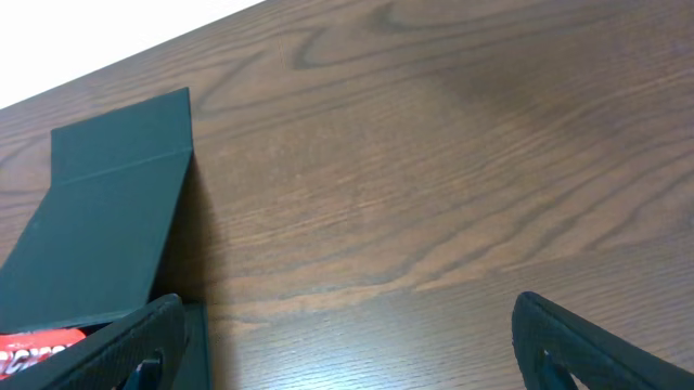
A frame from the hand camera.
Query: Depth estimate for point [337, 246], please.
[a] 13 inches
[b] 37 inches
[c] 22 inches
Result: [a]
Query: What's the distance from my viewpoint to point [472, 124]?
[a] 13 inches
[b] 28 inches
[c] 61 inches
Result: [a]
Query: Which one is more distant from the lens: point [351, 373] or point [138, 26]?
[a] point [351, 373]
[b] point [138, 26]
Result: [b]
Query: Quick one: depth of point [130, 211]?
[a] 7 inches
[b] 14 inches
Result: [b]
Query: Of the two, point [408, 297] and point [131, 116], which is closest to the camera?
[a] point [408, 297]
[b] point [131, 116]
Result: [a]
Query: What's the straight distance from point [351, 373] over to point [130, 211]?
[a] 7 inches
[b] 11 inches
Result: [b]
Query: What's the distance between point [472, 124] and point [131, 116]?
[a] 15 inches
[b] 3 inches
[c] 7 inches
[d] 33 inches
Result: [a]
